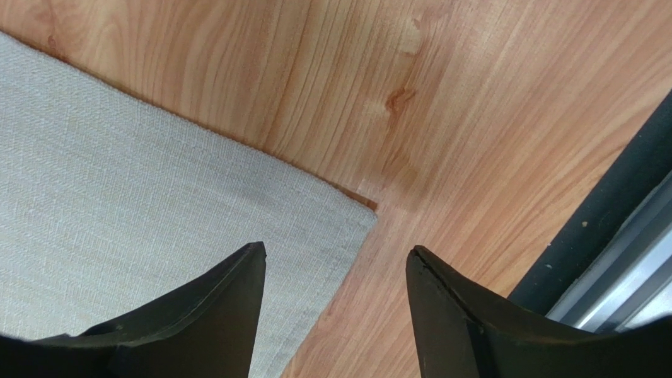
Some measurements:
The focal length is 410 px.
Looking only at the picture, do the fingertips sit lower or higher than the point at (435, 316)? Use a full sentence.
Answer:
The fingertips are higher in the picture.
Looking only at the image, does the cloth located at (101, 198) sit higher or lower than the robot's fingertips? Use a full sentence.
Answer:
In the image, the cloth located at (101, 198) appears higher than the robot's fingertips.
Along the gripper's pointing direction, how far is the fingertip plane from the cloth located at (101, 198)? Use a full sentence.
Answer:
Along the tool axis, the cloth located at (101, 198) sits beyond the tool tip by 2.8 cm.
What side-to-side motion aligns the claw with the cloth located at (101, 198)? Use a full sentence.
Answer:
The side offset from the fingertips to the cloth located at (101, 198) works out to 9.8 cm left.
